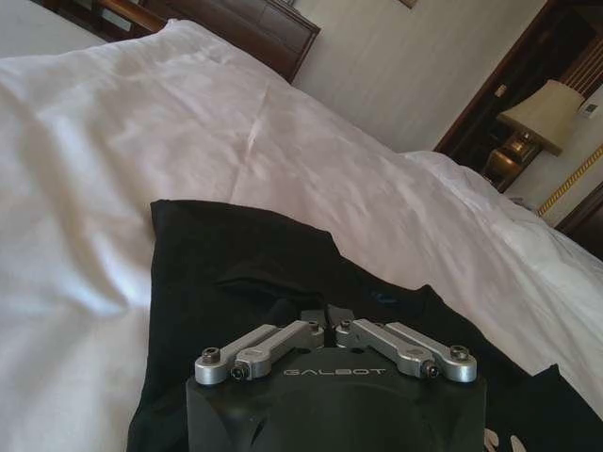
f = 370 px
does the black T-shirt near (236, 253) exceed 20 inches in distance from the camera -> no
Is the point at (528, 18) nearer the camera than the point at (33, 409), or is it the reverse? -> point at (33, 409)
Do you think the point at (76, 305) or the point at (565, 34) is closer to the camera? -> point at (76, 305)
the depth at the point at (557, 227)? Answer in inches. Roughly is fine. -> 80
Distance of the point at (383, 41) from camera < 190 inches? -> yes
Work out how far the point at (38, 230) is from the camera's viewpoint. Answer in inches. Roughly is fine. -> 9
